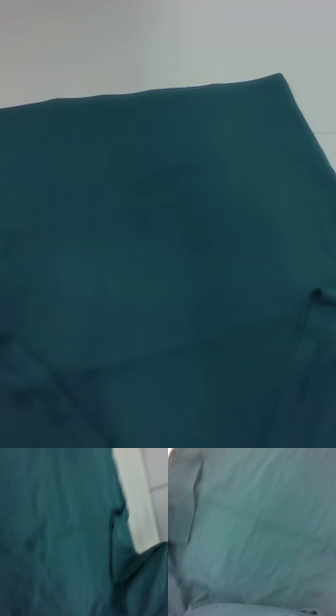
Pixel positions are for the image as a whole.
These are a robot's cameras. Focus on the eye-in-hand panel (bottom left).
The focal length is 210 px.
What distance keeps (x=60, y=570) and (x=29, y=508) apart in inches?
4.12

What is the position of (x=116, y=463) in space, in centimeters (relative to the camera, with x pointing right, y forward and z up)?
(9.7, 65.8, 20.8)

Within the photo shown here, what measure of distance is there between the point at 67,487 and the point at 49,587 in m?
0.190

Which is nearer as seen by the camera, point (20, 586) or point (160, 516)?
point (20, 586)

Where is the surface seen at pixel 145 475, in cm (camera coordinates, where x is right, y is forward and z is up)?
(24.9, 88.6, 23.0)

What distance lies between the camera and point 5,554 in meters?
0.248

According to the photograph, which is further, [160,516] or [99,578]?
[160,516]

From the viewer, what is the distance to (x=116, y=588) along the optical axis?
18.53 inches

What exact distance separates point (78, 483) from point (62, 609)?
24.4 centimetres

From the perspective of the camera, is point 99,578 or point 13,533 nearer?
point 13,533

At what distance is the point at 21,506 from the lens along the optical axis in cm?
28.5

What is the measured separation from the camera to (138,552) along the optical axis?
25.88 inches

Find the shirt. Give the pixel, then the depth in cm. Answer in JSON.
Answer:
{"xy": [42, 532], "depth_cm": 31.0}

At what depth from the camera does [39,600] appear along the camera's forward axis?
27.8cm

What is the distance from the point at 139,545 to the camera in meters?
0.683

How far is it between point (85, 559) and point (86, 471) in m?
0.199

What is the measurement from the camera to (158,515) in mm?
869

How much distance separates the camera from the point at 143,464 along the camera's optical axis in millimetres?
888
